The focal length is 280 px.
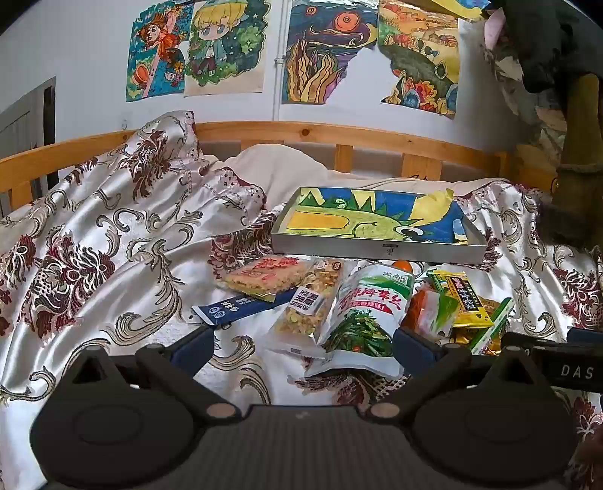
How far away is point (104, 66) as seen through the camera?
2.103 feet

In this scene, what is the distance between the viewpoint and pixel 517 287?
32.4 cm

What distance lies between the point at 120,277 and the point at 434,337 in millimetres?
329

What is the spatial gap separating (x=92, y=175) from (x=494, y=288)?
27.64 inches

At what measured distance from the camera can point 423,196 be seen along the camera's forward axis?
0.596 metres

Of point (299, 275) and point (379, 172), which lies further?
point (379, 172)

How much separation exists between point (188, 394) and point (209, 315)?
0.225 meters

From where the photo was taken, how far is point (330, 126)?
2.225 ft

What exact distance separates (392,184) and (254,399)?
608 mm

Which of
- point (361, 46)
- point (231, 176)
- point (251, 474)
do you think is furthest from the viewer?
point (361, 46)

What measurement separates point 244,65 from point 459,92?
0.651 m

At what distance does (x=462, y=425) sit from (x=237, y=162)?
0.649 metres

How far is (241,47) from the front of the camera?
634mm

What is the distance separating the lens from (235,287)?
31.1cm

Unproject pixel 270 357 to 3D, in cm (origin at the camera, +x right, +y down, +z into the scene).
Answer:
(-3.0, 8.5, 23.9)

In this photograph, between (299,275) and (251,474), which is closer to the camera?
(251,474)

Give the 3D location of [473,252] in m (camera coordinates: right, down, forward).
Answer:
(0.268, -0.016, 0.385)

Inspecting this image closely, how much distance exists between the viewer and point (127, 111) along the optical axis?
28.70 inches

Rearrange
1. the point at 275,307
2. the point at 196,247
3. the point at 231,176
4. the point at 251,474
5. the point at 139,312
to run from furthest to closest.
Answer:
the point at 231,176 > the point at 196,247 > the point at 275,307 > the point at 139,312 > the point at 251,474

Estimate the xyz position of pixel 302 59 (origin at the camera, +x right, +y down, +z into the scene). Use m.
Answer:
(-0.003, -0.582, 0.647)

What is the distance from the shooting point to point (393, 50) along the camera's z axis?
0.609 meters

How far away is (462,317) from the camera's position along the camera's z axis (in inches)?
9.87

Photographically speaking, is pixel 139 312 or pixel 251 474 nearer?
pixel 251 474
